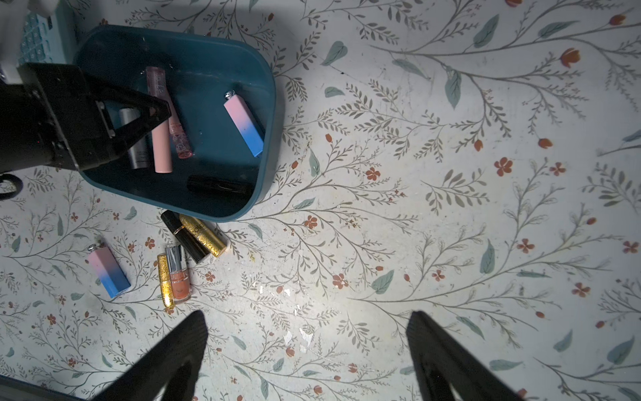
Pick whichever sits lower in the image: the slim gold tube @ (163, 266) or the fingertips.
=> The fingertips are lower in the image.
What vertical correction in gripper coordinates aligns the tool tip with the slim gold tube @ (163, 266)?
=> Go 13 cm down.
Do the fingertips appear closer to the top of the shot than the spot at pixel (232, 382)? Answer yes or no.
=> Yes.
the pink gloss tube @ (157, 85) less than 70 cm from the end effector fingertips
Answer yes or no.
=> Yes.
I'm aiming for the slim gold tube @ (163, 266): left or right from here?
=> Left, no doubt.
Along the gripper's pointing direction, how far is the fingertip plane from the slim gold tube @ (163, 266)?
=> Estimated 17 cm.
